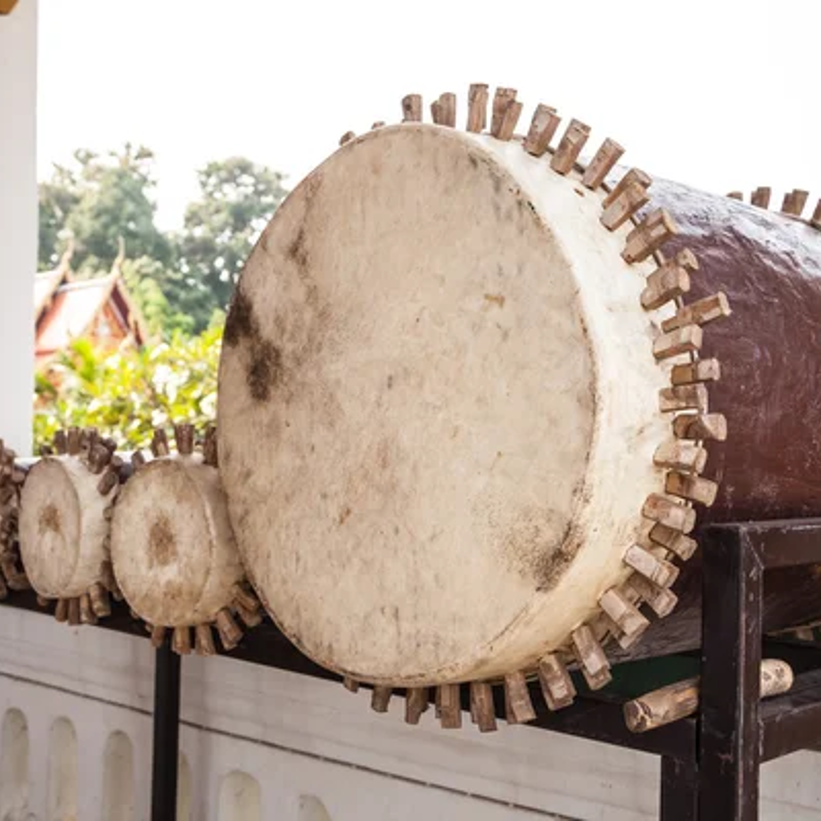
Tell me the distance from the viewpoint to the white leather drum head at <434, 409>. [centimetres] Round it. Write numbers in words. two hundred sixty-five centimetres
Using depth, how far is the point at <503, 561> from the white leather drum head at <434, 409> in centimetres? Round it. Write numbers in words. twenty-eight centimetres
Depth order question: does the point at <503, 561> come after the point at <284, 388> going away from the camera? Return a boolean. false
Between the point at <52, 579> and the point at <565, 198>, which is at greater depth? the point at <52, 579>
